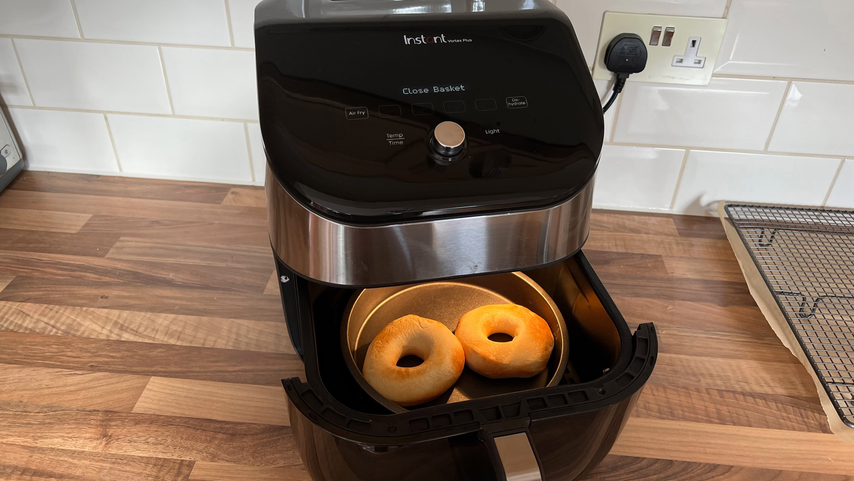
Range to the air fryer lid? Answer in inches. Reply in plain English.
From the lens, the air fryer lid is about 25.0 inches away.
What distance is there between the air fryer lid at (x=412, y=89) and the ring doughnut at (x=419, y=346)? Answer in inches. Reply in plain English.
Measured in 3D, the distance from the air fryer lid at (x=412, y=89) to the ring doughnut at (x=419, y=346) is 8.9 inches.
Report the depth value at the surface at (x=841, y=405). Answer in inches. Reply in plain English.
From the lens, the surface at (x=841, y=405) is about 28.2 inches away.
